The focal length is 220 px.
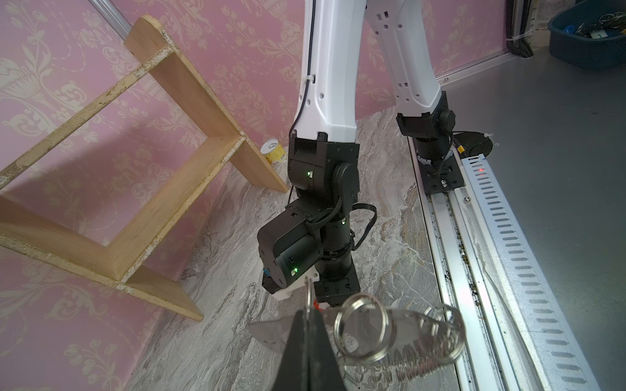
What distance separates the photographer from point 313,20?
0.230 metres

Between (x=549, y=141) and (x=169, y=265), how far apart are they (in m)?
0.973

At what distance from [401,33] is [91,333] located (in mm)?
849

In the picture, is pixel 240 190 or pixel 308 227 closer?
pixel 308 227

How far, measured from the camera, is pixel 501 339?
0.973 ft

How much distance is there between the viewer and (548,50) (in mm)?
537

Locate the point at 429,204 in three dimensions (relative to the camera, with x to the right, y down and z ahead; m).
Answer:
(0.235, 0.016, 0.457)

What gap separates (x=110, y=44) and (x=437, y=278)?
102.8 cm

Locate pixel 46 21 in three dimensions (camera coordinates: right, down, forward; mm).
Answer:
(-663, -405, 535)

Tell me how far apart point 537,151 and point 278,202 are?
587 mm

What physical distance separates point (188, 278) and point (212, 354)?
0.859 ft

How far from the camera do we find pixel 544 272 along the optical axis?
1.031 feet

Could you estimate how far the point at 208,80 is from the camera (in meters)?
0.786

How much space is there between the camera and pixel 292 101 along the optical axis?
0.806 m

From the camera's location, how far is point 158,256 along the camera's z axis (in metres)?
0.673

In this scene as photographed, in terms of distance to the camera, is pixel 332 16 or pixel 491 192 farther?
pixel 491 192

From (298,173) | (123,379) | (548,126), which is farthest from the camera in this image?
(123,379)

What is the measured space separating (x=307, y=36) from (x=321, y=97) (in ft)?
0.217

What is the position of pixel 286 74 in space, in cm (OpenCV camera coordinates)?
(-8.9, -37.9, 73.9)

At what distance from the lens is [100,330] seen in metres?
0.533

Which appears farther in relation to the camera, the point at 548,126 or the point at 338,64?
the point at 548,126

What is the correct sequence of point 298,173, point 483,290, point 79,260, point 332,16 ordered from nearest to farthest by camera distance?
1. point 332,16
2. point 298,173
3. point 483,290
4. point 79,260

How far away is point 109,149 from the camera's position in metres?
0.613
